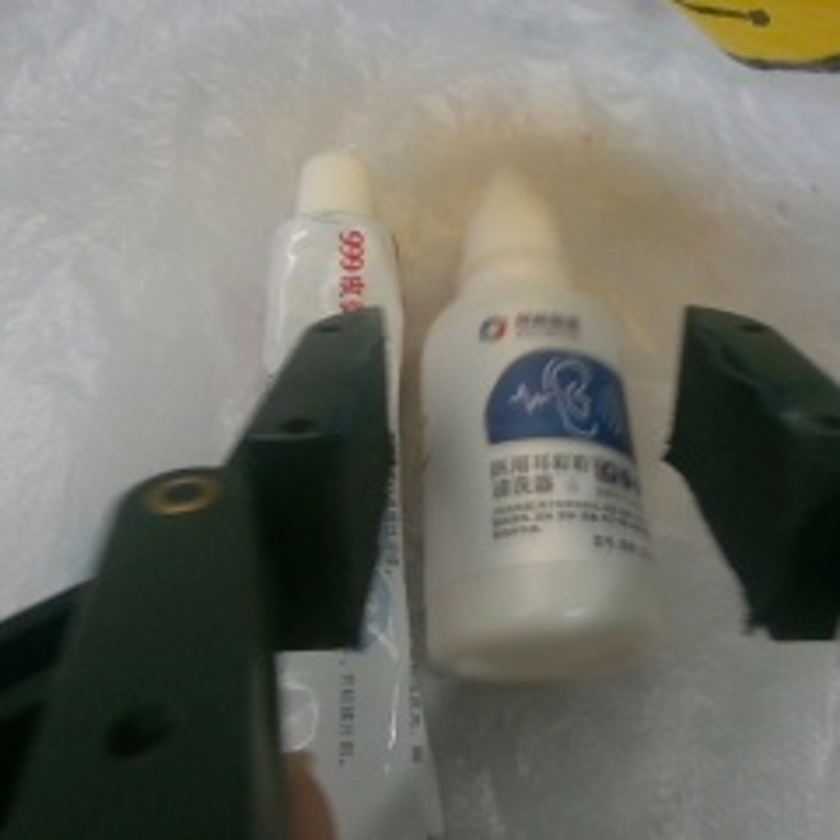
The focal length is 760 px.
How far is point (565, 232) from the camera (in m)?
0.148
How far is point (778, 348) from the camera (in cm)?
9.7
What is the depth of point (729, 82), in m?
0.174
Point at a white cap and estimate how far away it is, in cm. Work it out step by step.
Location: (337, 176)
Edge pixels: (299, 183), (369, 183)
Size in pixels = 369 - 299 = 70 px
Physical size ≈ 1.3 cm
Depth = focal length · physical size / size in pixels = 760 · 1.3 / 70 = 14.1 cm
